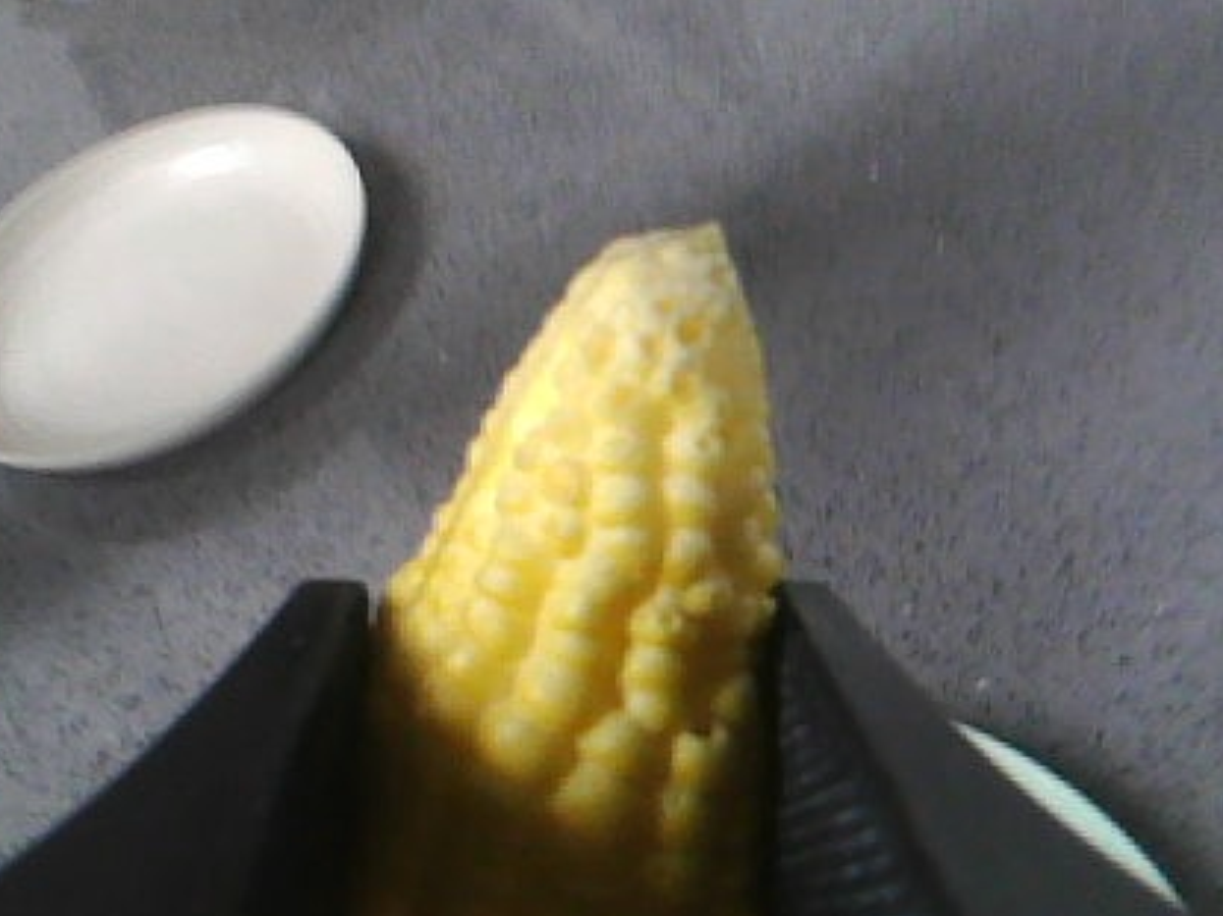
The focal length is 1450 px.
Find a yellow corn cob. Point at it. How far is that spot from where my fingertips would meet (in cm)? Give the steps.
Where the fingertips would meet: pixel (573, 684), depth: about 12.0 cm
Yellow corn cob: pixel (552, 914), depth: about 10.4 cm
Ahead = object depth - fingertip depth = 10.4 - 12.0 = -1.6 cm
Right of the fingertips: about -0.2 cm
Down from the fingertips: about 1.2 cm
Straight-line distance = sqrt(ahead^2 + right^2 + down^2) = sqrt((-1.6)^2 + (-0.2)^2 + 1.2^2) = 2.0 cm
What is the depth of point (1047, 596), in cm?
43.6
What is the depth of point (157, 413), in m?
0.580
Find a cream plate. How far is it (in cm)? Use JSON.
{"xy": [151, 284], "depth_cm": 63.9}
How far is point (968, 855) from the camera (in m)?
0.078
